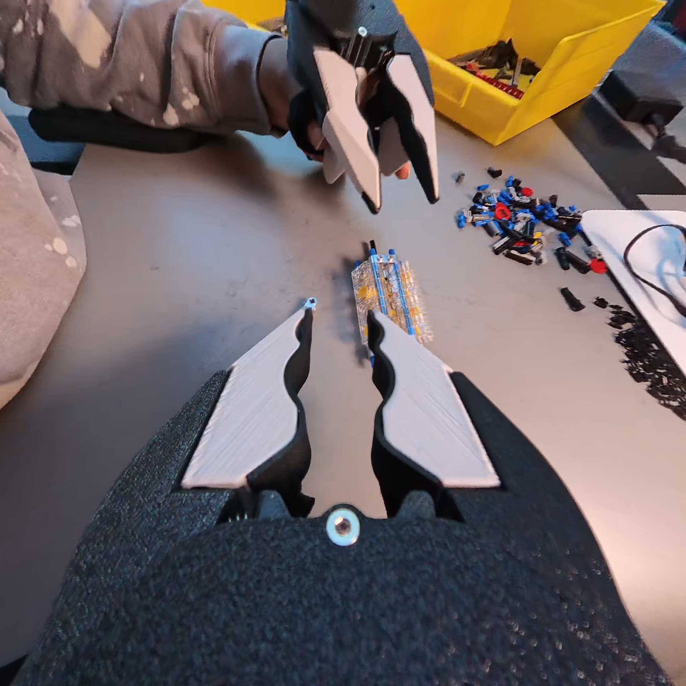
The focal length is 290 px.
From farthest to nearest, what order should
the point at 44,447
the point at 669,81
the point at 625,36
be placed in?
the point at 669,81
the point at 625,36
the point at 44,447

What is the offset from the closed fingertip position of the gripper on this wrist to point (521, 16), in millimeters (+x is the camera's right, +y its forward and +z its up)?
(288, 310, 510)

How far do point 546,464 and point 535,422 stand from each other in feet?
0.525

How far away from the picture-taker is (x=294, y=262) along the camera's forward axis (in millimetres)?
246

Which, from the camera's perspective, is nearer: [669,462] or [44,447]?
[44,447]

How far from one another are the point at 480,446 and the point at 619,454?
0.666 feet

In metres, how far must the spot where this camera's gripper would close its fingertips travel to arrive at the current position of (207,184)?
0.231

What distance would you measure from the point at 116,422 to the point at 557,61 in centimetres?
49.7

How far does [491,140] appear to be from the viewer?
0.358 metres

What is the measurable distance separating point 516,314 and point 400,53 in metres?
0.211

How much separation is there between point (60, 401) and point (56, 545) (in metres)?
0.079

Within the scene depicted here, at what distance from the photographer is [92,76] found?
0.248m

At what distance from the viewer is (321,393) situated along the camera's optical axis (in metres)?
0.195

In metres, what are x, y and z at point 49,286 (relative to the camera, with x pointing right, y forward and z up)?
(-0.194, 0.190, 0.037)

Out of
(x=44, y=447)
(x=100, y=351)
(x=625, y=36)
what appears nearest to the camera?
(x=44, y=447)

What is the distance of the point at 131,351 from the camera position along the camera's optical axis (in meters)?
0.195

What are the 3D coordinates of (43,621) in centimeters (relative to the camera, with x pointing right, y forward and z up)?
(-13.7, 13.2, -12.8)

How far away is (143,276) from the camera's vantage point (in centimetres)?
22.5

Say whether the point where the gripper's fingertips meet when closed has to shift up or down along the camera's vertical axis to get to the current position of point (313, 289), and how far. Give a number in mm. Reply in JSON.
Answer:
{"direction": "up", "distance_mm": 29}

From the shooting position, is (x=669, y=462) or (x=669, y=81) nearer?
(x=669, y=462)

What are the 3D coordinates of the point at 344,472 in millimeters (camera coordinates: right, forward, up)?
(1, 173, -78)

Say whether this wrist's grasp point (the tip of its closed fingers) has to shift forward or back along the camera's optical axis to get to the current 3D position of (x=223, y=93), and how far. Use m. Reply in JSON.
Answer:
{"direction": "forward", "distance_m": 0.097}

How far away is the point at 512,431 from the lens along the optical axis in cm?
7.5

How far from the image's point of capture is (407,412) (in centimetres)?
8.0

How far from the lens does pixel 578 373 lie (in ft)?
0.724

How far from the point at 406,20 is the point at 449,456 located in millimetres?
537

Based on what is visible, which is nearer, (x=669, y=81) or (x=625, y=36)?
(x=625, y=36)
